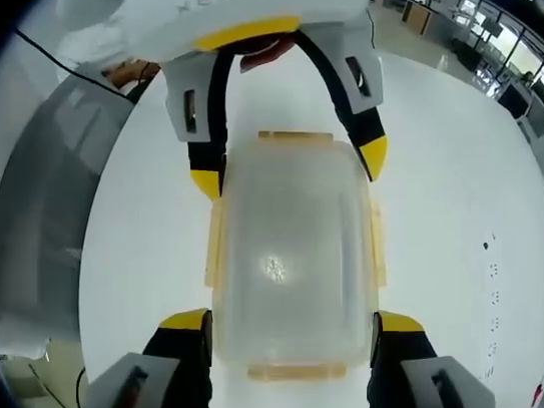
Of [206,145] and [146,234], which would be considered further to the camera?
[146,234]

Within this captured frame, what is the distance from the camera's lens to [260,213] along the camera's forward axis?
0.610 ft

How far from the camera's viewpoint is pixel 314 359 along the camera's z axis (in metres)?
0.133

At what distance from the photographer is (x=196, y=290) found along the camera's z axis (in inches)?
7.51

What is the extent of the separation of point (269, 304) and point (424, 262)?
176 millimetres

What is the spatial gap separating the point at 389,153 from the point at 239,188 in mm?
198

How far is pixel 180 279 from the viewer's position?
7.70 inches

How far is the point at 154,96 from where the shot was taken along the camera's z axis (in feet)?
1.077

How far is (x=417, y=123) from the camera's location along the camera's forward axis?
0.881 ft

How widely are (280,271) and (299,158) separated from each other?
0.109m

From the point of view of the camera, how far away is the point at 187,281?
0.195m

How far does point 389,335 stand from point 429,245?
0.587 feet

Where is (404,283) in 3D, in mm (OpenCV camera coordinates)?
(138, 83, 178)

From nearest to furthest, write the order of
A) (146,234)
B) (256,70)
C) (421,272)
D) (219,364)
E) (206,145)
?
(206,145)
(219,364)
(421,272)
(146,234)
(256,70)

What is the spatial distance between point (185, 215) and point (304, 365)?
192mm

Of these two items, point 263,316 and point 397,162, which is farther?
point 397,162

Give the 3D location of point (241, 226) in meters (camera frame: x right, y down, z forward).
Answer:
(-0.026, 0.019, 0.182)

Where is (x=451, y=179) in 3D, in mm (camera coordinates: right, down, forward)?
(261, -38, 224)

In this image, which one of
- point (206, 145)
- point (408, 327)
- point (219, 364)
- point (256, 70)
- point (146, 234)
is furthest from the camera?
point (256, 70)

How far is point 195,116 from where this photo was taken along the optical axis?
12.1 cm

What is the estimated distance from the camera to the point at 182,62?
91 mm

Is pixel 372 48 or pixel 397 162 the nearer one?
pixel 372 48

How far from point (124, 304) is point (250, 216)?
0.190m
